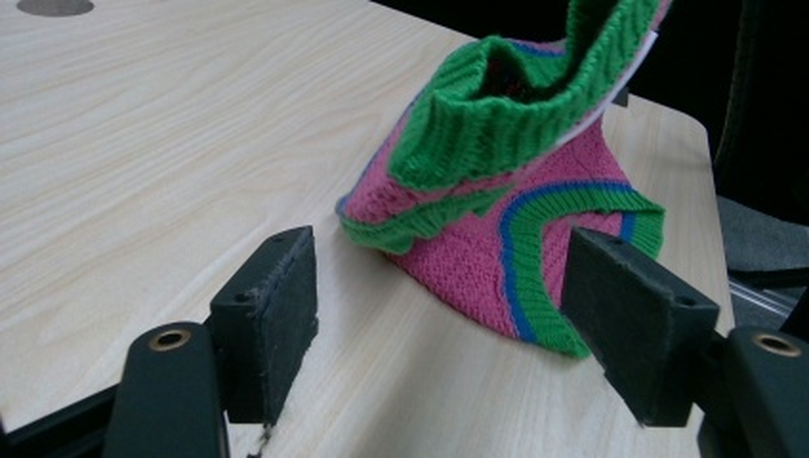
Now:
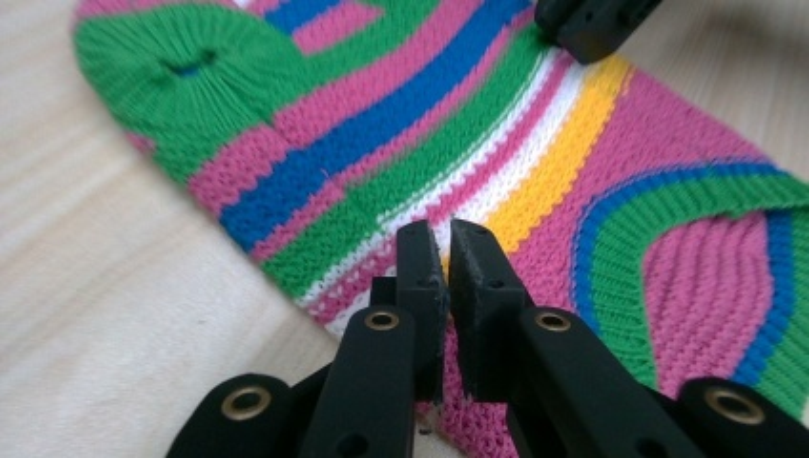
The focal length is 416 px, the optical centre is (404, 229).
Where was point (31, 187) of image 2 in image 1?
[42, 221]
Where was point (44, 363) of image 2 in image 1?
[37, 314]
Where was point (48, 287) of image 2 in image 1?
[45, 273]
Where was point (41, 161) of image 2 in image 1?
[50, 206]
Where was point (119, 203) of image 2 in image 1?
[99, 228]
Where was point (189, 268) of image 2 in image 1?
[142, 262]
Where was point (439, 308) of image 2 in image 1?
on the gripper
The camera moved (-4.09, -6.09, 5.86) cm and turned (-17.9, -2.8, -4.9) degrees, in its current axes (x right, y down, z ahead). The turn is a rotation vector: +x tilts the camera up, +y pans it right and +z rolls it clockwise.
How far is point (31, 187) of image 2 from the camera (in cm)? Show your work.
Match in image 1: (42, 221)
Lens distortion: small
Corrected for the turn = (42, 221) rotated by (17.9, 2.8, 4.9) degrees = (61, 57)
Shift in y = 57 − 187 = -130 px
Pixels from centre = 57 − 229 = -172 px
Depth = (focal length × move down − pixels from centre × move ahead) ÷ shift = (416 × (-6.09) − (-172) × 5.86) ÷ (-130) = (-2533.44 − (-1007.92)) ÷ (-130) = -1525.52 ÷ (-130) = 11.7 cm
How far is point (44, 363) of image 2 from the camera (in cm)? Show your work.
Match in image 1: (37, 314)
Lens distortion: small
Corrected for the turn = (37, 314) rotated by (17.9, 2.8, 4.9) degrees = (72, 153)
Shift in y = 153 − 363 = -210 px
Pixels from centre = 153 − 229 = -76 px
Depth = (focal length × move down − pixels from centre × move ahead) ÷ shift = (416 × (-6.09) − (-76) × 5.86) ÷ (-210) = (-2533.44 − (-445.36)) ÷ (-210) = -2088.08 ÷ (-210) = 9.9 cm
